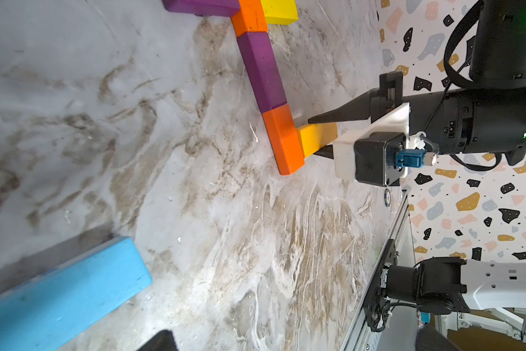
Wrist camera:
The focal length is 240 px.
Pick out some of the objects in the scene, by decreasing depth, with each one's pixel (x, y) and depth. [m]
orange block: [281, 129], 0.233 m
purple block: [255, 48], 0.208 m

